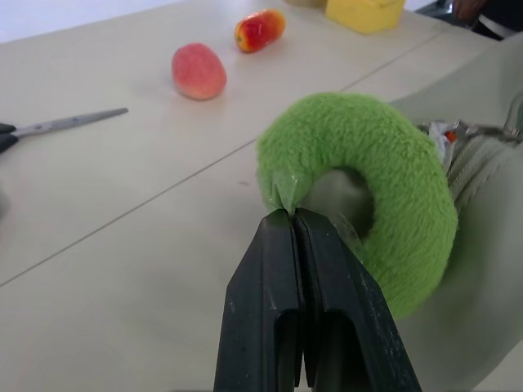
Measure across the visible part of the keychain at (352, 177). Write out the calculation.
Real size ≈ 6.5 cm
Edge pixels: (280, 116), (449, 258)
Apparent size = sqrt((449 - 280)^2 + (258 - 116)^2) = 221 px
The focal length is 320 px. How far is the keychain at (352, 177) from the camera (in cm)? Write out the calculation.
Depth = focal length * real size / apparent size = 320 * 6.5 / 221 = 9.4 cm
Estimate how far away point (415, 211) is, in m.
0.089
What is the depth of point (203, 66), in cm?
36.1
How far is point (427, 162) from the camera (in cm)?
8.8
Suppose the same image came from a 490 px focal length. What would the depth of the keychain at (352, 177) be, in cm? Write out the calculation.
Depth = focal length * real size / apparent size = 490 * 6.5 / 221 = 14.4 cm
